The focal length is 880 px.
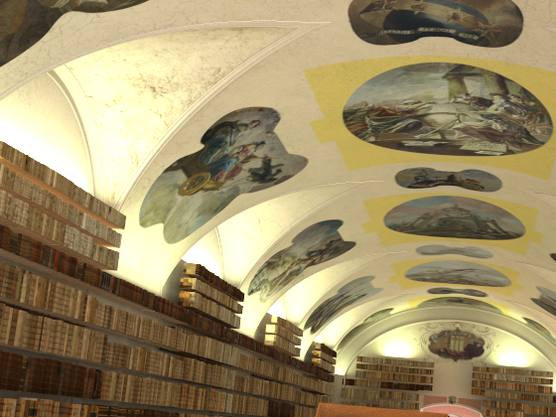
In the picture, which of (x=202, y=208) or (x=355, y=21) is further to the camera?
(x=202, y=208)

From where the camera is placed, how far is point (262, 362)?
24.3 metres

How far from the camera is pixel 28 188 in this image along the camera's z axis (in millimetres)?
11693

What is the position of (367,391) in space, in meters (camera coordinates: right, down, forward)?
(3.88, 7.94, 37.54)

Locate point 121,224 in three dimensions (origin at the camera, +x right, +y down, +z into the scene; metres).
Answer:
(-2.51, 0.28, 14.49)

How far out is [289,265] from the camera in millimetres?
24244

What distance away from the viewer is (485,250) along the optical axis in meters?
26.6

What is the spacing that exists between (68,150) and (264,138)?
12.1ft

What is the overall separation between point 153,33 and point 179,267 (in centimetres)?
829

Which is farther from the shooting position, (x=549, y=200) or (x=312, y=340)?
(x=312, y=340)

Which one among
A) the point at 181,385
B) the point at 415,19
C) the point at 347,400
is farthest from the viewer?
the point at 347,400

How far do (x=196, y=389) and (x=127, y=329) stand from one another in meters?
4.16

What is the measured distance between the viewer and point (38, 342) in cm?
1198

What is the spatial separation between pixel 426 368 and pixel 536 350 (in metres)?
4.86

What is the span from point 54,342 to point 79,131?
3670 millimetres

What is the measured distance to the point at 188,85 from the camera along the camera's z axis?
546 inches

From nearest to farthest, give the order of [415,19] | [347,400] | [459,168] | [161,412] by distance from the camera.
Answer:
[415,19]
[161,412]
[459,168]
[347,400]

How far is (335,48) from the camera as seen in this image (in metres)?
13.4

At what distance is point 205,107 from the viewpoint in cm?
1423

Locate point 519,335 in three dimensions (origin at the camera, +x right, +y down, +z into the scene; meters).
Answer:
(10.56, 5.51, 37.53)

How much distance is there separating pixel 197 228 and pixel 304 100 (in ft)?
13.8

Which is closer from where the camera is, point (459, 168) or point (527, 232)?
point (459, 168)

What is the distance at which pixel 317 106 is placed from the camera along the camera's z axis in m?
15.5
